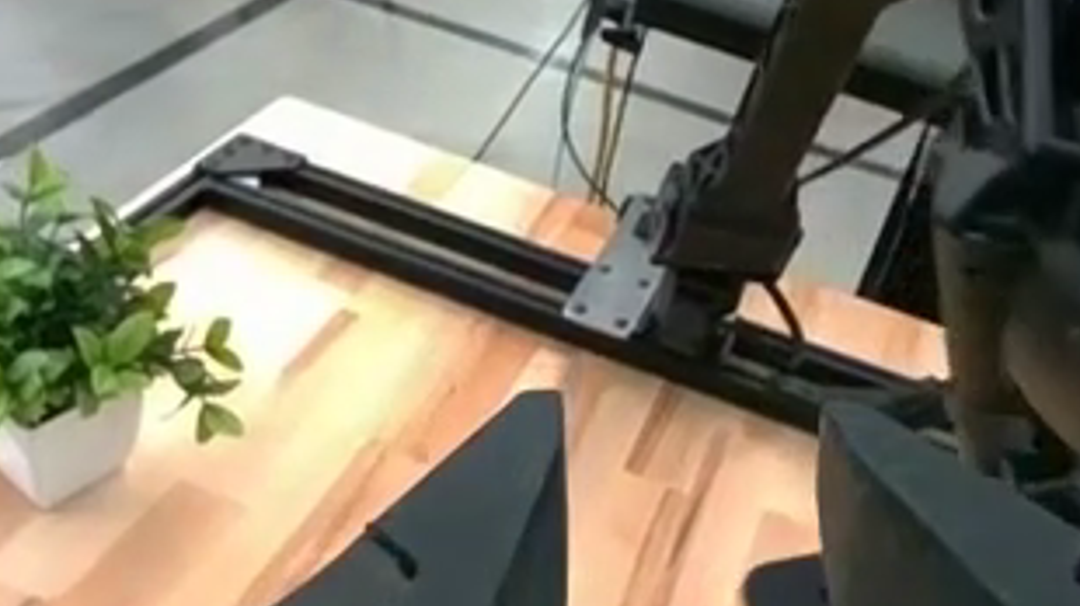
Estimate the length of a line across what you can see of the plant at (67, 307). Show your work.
Actual span ≈ 12.0 cm
Edges: (8, 426), (116, 211)
Span in the image = sqrt((116 - 8)^2 + (426 - 211)^2) = 241 px
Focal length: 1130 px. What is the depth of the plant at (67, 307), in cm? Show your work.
Depth = focal length * actual span / span in the image = 1130 * 12.0 / 241 = 56.3 cm
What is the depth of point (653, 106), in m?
3.058
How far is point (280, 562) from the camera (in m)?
0.591
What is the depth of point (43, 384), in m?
0.513
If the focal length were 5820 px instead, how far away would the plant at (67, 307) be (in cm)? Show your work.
Depth = focal length * actual span / span in the image = 5820 * 12.0 / 241 = 289.8 cm
